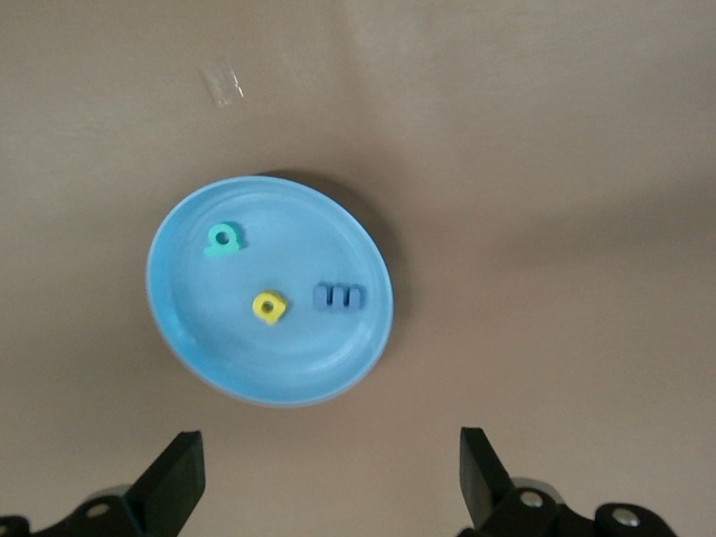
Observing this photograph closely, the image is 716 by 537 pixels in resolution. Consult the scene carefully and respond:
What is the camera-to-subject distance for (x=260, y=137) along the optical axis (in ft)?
1.051

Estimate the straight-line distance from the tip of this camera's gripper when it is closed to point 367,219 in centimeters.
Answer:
20.2

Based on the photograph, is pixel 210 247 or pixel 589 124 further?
pixel 210 247

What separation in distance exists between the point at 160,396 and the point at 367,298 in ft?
0.769

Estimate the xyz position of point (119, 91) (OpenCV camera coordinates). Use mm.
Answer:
(-179, -134, 317)

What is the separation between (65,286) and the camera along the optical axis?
0.384 metres

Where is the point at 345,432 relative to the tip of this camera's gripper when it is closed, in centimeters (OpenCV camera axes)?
(-0.5, 9.1, 25.2)

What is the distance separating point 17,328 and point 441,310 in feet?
1.294

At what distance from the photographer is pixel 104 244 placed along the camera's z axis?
36.5 cm

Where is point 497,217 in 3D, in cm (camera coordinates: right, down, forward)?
(10.3, -4.2, 32.7)

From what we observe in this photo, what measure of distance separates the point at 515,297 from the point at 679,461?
23.2 cm

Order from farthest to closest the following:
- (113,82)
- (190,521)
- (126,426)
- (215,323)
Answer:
(190,521) > (126,426) > (215,323) > (113,82)

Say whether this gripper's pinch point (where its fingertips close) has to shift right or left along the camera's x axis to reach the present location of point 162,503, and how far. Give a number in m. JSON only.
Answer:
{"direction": "left", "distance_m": 0.045}

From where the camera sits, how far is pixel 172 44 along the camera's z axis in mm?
302

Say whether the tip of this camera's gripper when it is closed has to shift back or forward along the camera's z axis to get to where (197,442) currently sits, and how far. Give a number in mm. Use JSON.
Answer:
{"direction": "back", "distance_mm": 20}

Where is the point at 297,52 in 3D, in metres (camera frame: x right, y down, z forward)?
(-0.044, -0.153, 0.297)

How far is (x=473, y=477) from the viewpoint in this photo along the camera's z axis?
13.0 centimetres

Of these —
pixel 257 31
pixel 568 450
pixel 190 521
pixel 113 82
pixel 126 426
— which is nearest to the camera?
pixel 257 31

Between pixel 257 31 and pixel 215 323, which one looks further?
pixel 215 323

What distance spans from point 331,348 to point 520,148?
0.218 meters

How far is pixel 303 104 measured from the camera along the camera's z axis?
30.9cm

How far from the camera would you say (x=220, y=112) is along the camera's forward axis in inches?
12.45

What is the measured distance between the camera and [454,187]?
12.66 inches

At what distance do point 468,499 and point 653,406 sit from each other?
32.8 cm

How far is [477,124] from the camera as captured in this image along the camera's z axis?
0.998 ft

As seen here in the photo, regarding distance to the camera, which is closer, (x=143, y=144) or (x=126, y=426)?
(x=143, y=144)

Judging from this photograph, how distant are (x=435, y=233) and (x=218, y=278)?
0.182m
